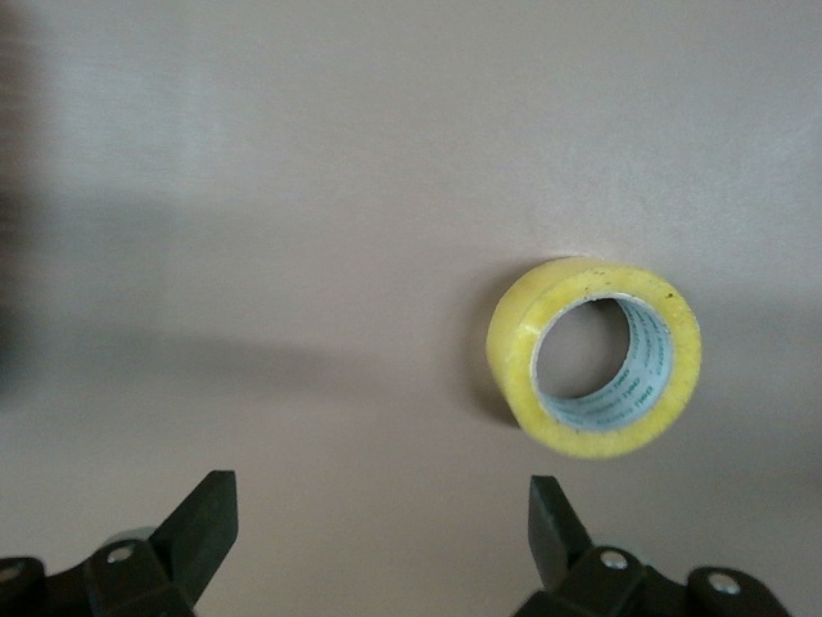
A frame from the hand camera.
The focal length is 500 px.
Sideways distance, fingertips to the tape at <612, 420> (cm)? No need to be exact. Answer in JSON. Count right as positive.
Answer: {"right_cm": 13}
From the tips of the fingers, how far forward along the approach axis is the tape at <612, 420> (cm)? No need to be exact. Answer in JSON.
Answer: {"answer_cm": 13}
